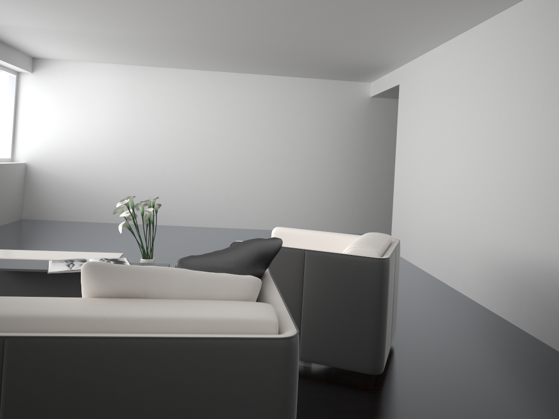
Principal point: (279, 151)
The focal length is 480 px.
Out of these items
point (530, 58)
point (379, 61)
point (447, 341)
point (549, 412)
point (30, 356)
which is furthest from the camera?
point (379, 61)

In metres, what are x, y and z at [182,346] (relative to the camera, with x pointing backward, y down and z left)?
(-1.27, 0.51, 0.26)

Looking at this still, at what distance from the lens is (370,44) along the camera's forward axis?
5416 millimetres

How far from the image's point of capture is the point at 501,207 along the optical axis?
389cm

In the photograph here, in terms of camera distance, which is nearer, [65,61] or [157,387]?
[157,387]

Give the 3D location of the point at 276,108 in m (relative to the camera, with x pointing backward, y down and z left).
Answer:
(-7.80, -0.70, 0.05)

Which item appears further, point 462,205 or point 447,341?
point 462,205

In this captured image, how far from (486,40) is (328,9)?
4.71ft

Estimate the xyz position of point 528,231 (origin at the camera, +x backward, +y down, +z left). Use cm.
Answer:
(-353, 58, -183)

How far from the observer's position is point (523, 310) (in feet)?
11.6

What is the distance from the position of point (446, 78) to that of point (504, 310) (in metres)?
2.40

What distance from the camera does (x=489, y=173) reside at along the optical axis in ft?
13.5

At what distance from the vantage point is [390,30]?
4.80m

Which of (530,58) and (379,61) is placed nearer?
(530,58)

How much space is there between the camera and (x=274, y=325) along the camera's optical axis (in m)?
1.36

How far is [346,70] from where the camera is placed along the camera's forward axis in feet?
22.9

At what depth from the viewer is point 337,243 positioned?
330 cm

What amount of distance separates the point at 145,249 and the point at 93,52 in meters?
2.94

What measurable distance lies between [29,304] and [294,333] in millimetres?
740

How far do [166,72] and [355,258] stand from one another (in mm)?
5832

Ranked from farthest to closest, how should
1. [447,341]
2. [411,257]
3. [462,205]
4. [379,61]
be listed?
[379,61]
[411,257]
[462,205]
[447,341]

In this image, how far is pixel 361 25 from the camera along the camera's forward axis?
4713 mm

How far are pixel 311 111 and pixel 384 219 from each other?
216 centimetres
